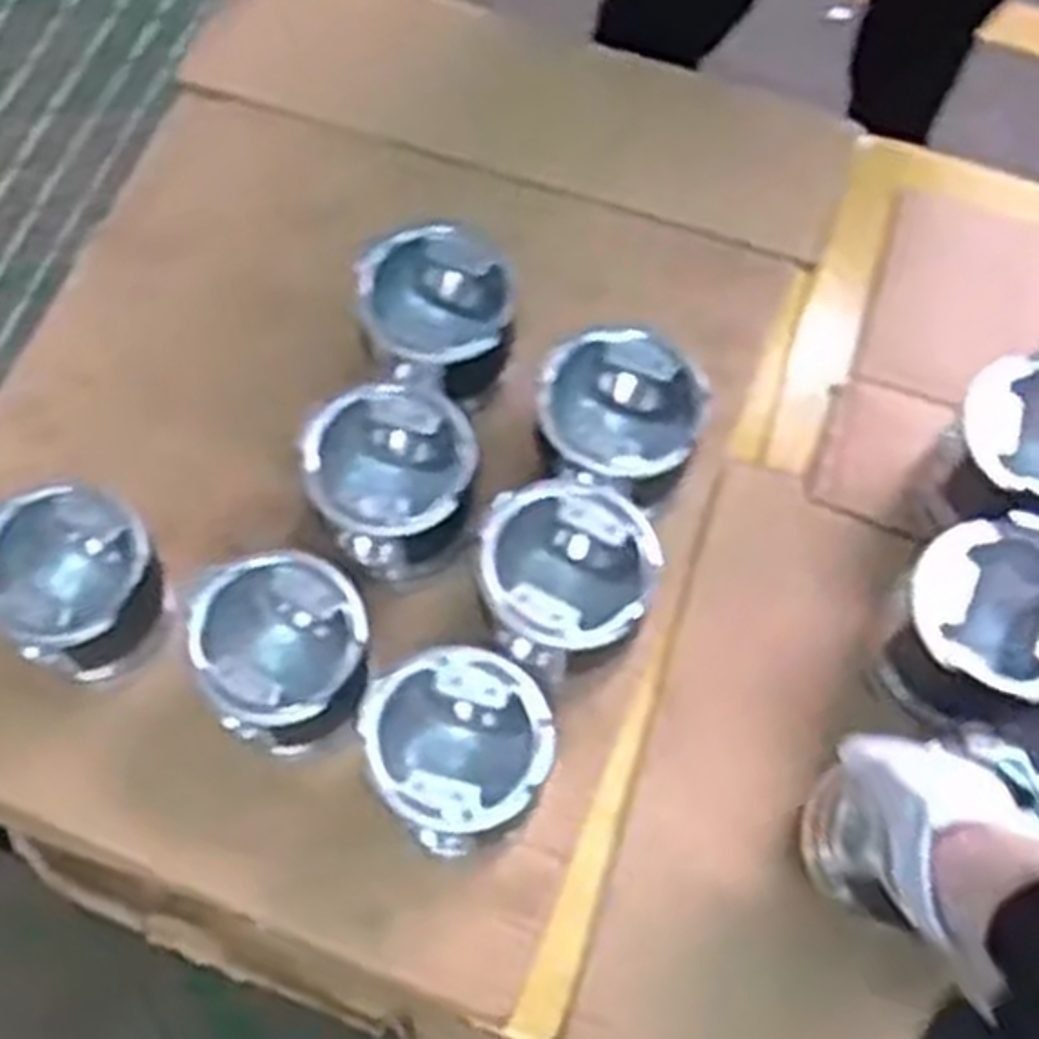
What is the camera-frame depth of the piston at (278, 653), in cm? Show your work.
Opposite edges: (282, 549), (282, 755)
True size across the view ≈ 11.8 cm
Size in the image = 755 - 549 = 206 px
Focal length ≈ 1370 px
Distance from the camera = focal length * true size / size in the image = 1370 * 11.8 / 206 = 78.5 cm
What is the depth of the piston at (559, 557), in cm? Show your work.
Opposite edges: (477, 563), (664, 563)
True size across the view ≈ 10.9 cm
Size in the image = 664 - 477 = 187 px
Distance from the camera = focal length * true size / size in the image = 1370 * 10.9 / 187 = 79.9 cm
